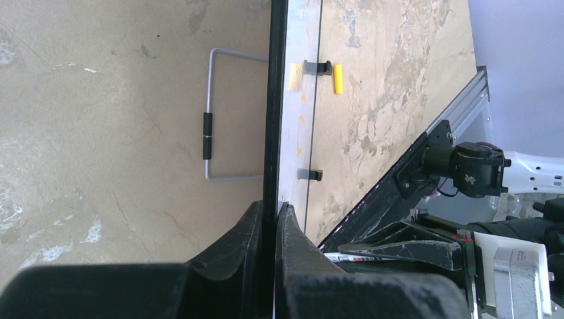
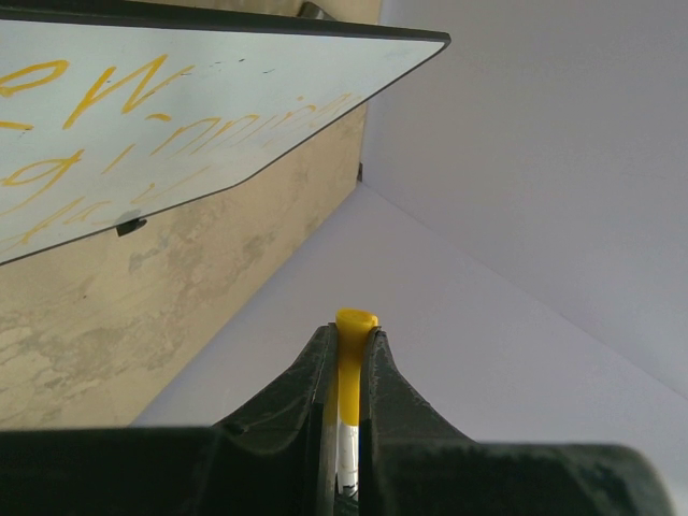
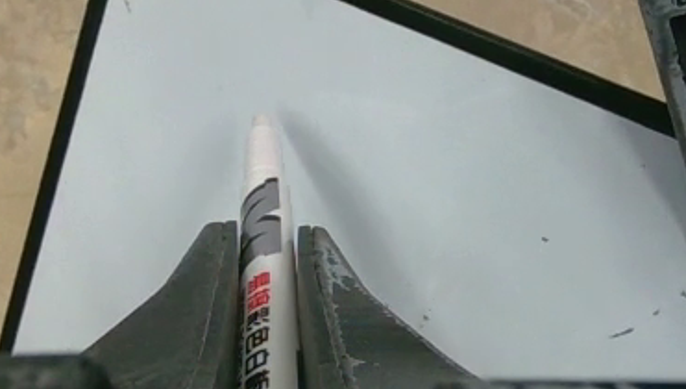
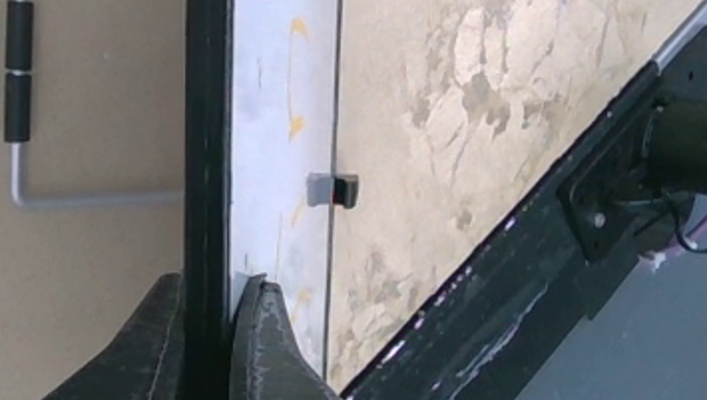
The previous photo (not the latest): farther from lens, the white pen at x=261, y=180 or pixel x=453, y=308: Pixel x=453, y=308.
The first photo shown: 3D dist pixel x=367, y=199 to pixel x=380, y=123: 141 millimetres.
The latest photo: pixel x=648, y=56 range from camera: 622 millimetres.
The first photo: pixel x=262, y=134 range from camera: 377 millimetres.
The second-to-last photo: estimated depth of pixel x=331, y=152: 197 millimetres.
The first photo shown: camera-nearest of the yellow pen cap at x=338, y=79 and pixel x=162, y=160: Pixel x=162, y=160.
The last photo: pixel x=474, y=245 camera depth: 538 millimetres.
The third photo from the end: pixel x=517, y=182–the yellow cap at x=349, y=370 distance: 696 millimetres.
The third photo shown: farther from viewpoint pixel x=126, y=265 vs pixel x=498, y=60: Pixel x=126, y=265.
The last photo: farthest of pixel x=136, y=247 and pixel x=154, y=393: Pixel x=136, y=247.
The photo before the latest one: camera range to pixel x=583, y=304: 187 millimetres.
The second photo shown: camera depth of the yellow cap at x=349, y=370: 134 millimetres.
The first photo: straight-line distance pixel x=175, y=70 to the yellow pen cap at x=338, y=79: 233 millimetres.
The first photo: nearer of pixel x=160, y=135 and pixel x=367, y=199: Pixel x=160, y=135.
